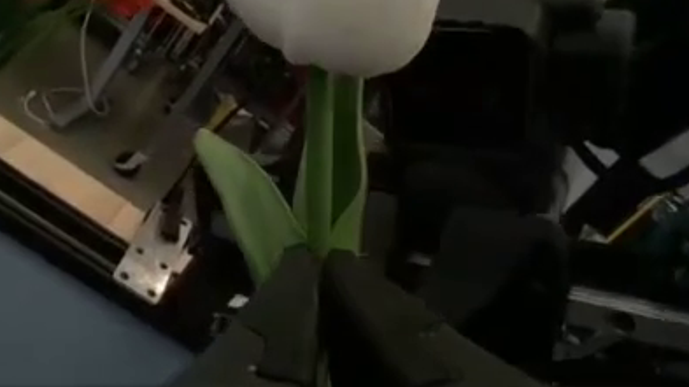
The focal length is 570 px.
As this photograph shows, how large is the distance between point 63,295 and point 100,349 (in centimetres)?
6.3

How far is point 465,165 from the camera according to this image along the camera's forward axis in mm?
191

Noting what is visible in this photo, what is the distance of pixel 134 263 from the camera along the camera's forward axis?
21.84 inches

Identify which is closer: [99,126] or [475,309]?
[475,309]

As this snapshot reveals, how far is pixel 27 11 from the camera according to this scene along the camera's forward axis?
0.943 ft

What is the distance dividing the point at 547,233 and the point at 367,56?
0.085 metres

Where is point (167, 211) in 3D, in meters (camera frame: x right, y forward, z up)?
(-0.216, 0.672, -0.021)

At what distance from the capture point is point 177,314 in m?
0.543

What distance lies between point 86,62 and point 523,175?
363.7 cm

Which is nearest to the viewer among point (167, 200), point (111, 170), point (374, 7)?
point (374, 7)

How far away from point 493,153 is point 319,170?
0.098 metres

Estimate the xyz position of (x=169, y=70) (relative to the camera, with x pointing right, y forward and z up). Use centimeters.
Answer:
(-117.6, 367.6, 82.3)

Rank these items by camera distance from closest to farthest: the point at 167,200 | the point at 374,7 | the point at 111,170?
the point at 374,7, the point at 167,200, the point at 111,170

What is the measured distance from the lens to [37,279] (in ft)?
1.565

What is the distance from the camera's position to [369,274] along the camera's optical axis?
94 mm

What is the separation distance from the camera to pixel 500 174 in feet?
0.625

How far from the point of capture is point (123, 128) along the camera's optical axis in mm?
2913

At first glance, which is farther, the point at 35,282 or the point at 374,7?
the point at 35,282

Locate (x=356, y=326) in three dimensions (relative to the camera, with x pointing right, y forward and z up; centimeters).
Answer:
(0.2, 8.2, -1.9)

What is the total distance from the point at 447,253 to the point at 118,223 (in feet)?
1.772

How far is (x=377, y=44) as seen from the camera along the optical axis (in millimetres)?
98

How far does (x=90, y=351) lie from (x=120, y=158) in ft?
7.666
